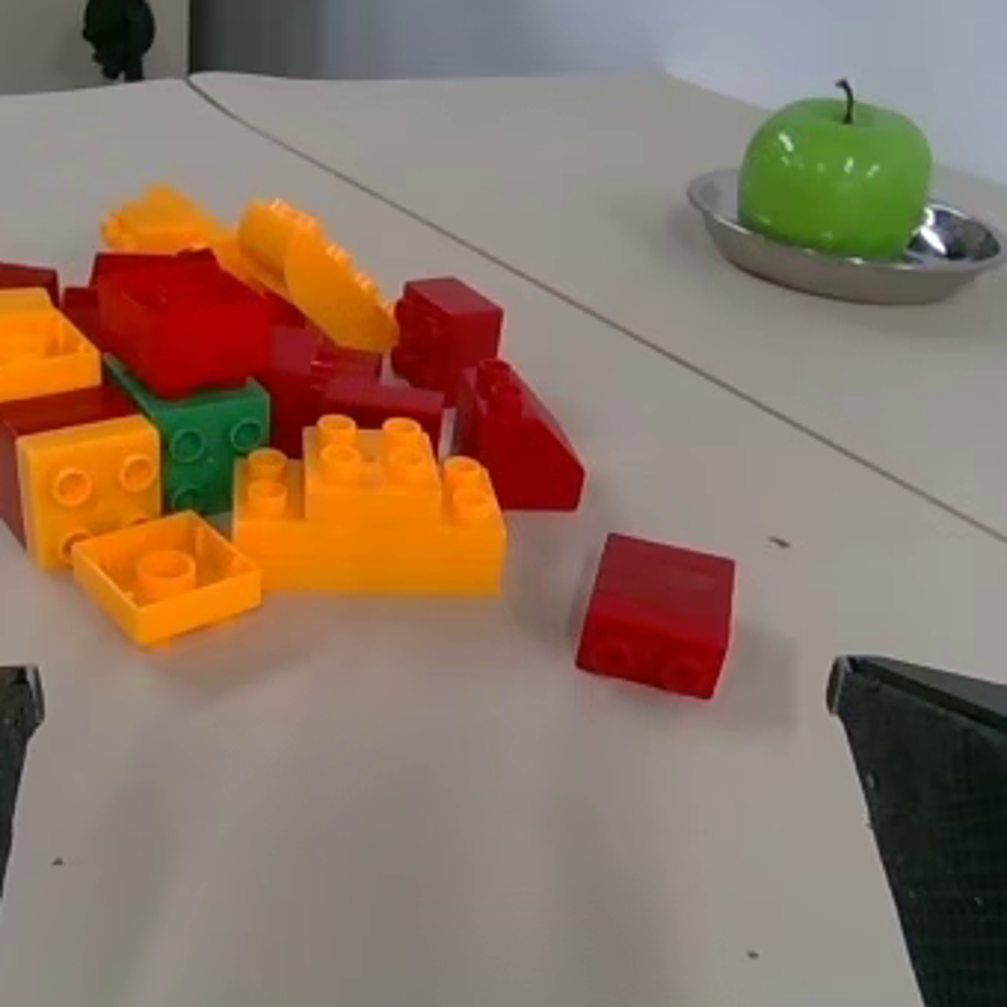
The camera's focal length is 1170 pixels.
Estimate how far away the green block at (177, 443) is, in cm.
28.2
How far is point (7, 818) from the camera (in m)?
0.096
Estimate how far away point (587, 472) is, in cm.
34.0
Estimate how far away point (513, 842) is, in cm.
21.8
